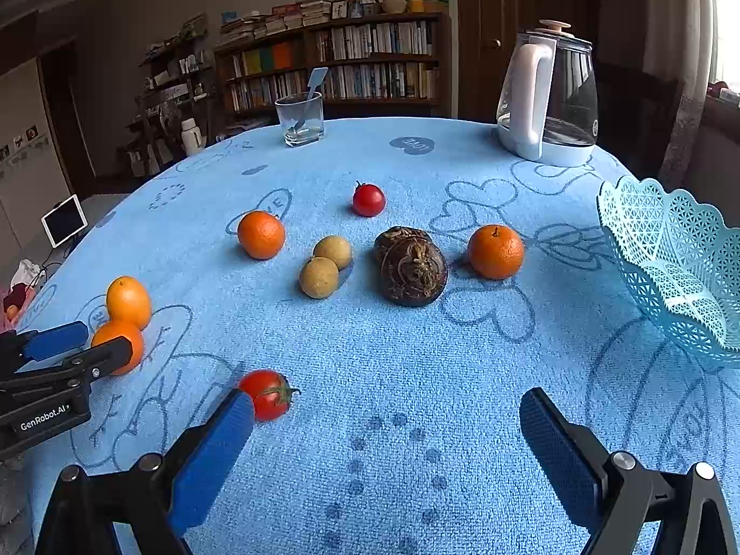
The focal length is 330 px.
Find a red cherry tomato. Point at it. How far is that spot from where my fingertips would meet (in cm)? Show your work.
Where the fingertips would meet: pixel (386, 390), depth ≈ 12.9 cm
Red cherry tomato: pixel (367, 200), depth ≈ 27.6 cm
Forward = object depth - fingertip depth = 27.6 - 12.9 = 14.7 cm
Right of the fingertips ≈ -1.5 cm
Down from the fingertips ≈ -12.1 cm
Total distance = sqrt(forward^2 + right^2 + down^2) = sqrt(14.7^2 + (-1.5)^2 + (-12.1)^2) = 19.1 cm
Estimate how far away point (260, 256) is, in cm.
24.3
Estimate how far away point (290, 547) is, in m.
0.104
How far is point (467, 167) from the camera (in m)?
0.352
